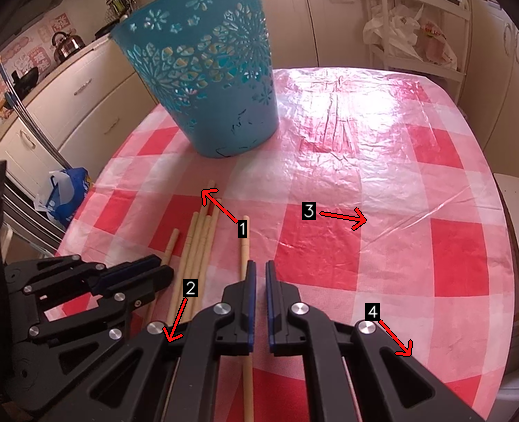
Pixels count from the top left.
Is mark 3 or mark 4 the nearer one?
Mark 4
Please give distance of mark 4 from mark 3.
3.9 inches
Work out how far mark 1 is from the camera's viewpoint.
7.3 inches
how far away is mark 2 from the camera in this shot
2.5 inches
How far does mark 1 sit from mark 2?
5.5 inches
